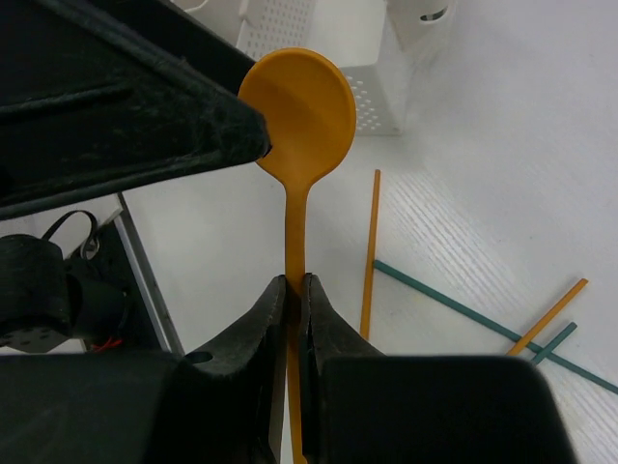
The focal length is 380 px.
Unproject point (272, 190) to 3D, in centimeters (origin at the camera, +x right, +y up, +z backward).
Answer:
(-3.7, 4.3, -37.0)

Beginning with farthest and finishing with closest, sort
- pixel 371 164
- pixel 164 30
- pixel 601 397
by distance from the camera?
pixel 371 164 → pixel 601 397 → pixel 164 30

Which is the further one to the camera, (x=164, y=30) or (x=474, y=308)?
(x=474, y=308)

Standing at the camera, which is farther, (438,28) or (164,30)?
(438,28)

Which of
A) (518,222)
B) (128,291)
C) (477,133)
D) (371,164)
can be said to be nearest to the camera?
(518,222)

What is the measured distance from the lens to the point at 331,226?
337 mm

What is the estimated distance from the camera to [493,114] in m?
0.31

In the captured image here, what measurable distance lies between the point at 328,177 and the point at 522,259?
0.563ft

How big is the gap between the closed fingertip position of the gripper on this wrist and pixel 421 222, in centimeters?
18.6

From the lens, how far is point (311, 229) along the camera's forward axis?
13.54 inches

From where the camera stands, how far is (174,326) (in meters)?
0.38

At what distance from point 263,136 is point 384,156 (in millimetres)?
254

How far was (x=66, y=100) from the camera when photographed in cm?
8.7

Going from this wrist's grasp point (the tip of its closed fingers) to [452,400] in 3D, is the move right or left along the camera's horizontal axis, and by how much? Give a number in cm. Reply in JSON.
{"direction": "right", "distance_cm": 1.7}

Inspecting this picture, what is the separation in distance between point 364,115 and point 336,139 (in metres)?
0.19

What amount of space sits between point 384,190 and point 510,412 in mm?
303

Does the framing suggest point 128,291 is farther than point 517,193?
Yes

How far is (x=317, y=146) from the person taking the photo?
0.431ft

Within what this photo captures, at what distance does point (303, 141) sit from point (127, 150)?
0.06 m

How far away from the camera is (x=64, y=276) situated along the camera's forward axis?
32.2cm

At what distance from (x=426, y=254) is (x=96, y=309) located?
30.3 centimetres

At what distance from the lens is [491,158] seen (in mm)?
298

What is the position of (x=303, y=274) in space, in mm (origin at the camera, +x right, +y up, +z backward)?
(-3, -14, -140)

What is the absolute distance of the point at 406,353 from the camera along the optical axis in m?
0.29

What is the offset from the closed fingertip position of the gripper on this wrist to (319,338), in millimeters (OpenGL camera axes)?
(7, -4, 65)

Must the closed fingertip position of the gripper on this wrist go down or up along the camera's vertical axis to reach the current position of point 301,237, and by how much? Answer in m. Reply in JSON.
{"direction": "up", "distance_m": 0.018}

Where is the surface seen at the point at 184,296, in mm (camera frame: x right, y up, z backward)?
(-126, -61, -382)
